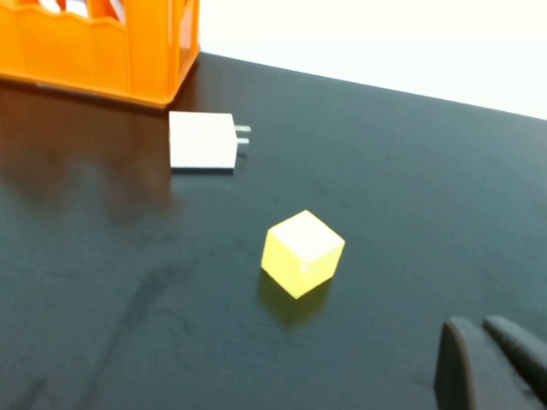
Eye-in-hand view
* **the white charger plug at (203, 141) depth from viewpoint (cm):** 41.0
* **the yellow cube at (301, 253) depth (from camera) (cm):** 32.4
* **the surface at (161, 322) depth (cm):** 30.5
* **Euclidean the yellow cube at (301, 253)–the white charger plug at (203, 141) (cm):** 14.0
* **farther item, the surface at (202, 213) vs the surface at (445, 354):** surface at (202, 213)
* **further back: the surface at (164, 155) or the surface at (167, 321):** surface at (164, 155)
